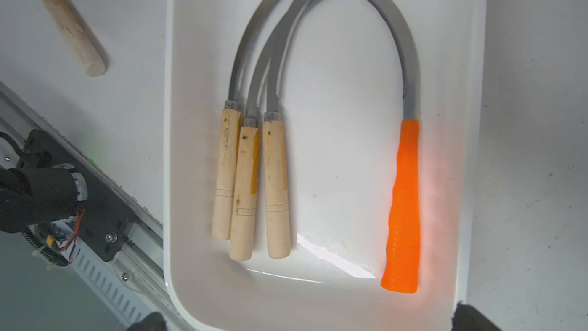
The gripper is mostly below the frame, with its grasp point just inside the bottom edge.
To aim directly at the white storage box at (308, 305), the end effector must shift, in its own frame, down.
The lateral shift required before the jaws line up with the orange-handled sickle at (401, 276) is 9.8 cm right.
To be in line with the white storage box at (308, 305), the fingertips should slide 2.0 cm right.
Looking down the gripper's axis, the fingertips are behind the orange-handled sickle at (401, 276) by 11.7 cm.
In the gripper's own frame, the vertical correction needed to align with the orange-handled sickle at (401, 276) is 10.7 cm down.
